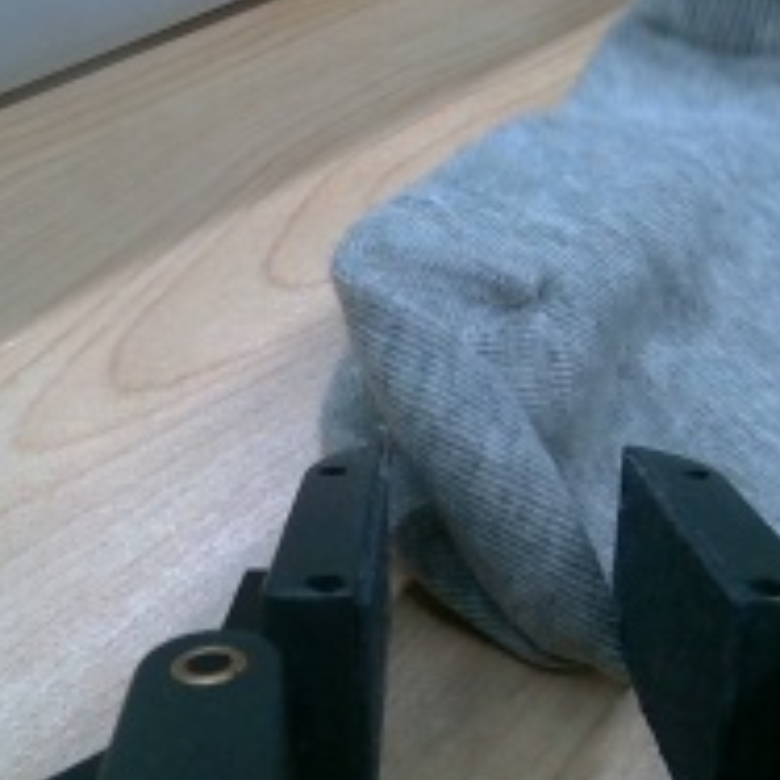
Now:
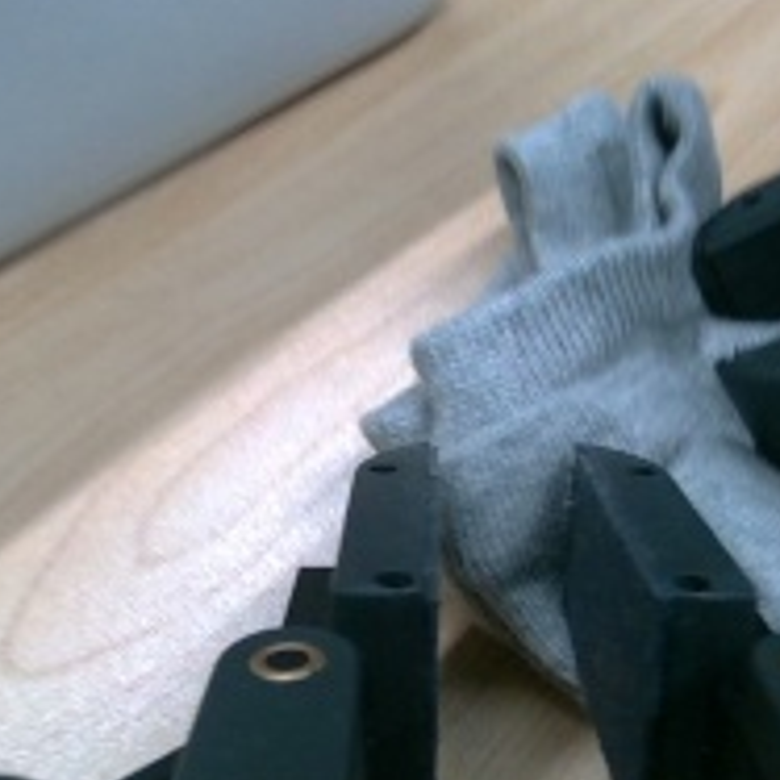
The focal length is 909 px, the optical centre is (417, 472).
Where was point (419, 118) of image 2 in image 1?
out of view
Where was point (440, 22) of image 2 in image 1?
out of view
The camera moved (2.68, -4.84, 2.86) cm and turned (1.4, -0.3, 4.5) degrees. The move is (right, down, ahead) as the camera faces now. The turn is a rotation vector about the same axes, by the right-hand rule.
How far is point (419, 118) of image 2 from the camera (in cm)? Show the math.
Same point in image 1: out of view, so can't triangulate
Depth by eye ≈ 18.1 cm
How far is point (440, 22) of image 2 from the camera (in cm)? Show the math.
Same point in image 1: out of view, so can't triangulate
Depth by eye ≈ 20.2 cm
